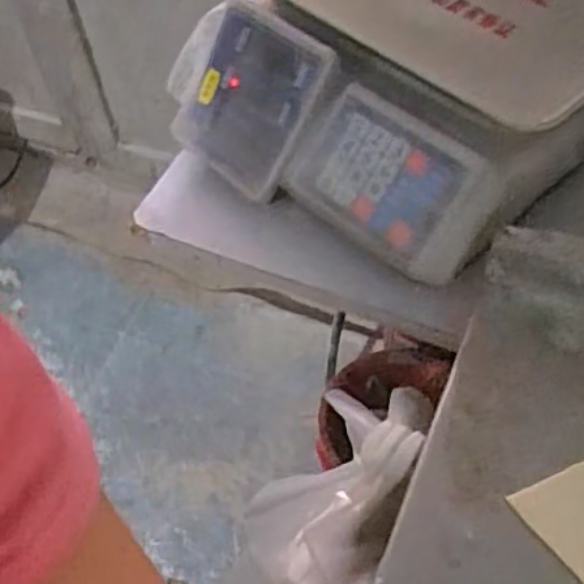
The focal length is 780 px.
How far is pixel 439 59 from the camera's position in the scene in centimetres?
60.1

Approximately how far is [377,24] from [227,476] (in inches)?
35.70

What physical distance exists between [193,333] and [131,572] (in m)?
1.223

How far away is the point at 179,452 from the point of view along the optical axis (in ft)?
4.581

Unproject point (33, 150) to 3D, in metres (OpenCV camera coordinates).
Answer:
(-0.593, -0.324, 1.777)

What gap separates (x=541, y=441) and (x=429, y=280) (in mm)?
145

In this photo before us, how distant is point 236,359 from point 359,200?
0.948 metres

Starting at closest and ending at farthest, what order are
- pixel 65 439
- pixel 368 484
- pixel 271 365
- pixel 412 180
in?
pixel 65 439 < pixel 368 484 < pixel 412 180 < pixel 271 365

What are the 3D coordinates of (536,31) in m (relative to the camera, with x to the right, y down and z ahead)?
(0.180, -0.191, 0.572)

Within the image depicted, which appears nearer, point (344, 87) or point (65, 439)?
point (65, 439)

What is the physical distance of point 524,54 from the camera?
1.840ft

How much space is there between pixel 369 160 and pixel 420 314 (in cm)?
12.1

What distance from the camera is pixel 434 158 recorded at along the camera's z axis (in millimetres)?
561

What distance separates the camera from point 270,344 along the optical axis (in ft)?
4.931

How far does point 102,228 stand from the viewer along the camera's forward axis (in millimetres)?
1914

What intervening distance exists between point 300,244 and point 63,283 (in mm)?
1118

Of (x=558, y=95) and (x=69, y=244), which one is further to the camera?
(x=69, y=244)

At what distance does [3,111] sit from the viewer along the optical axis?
5.572 ft

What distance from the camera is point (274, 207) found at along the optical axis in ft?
2.100

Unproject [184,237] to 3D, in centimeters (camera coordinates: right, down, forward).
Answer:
(-9.1, -4.6, 65.9)

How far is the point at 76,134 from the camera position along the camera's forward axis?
1.679 meters

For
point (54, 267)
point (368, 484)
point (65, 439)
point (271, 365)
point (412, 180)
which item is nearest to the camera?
point (65, 439)

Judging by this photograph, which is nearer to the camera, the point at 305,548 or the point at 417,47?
the point at 305,548
